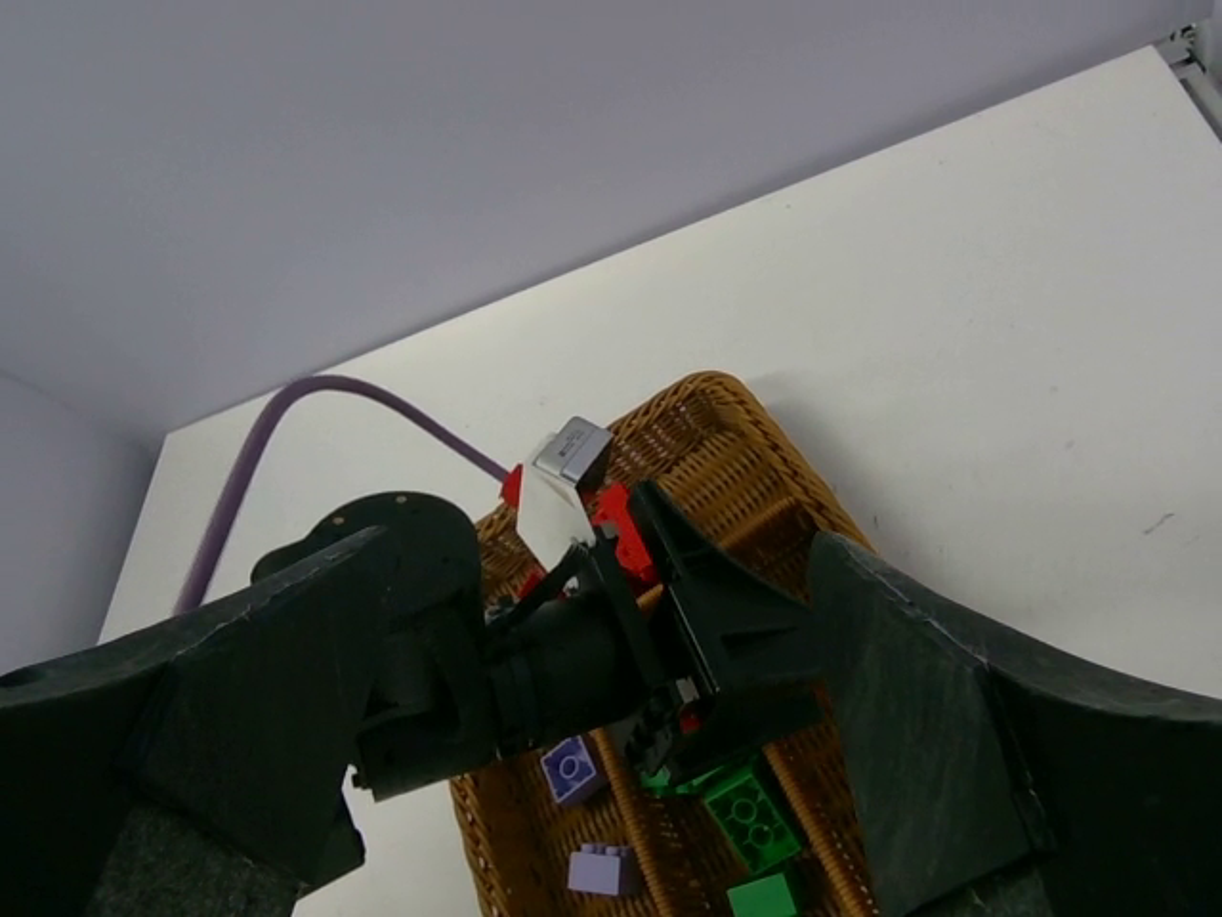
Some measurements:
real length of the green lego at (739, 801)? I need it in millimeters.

51 millimetres

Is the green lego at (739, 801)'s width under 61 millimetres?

yes

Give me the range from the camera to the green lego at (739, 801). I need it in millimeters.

406 millimetres

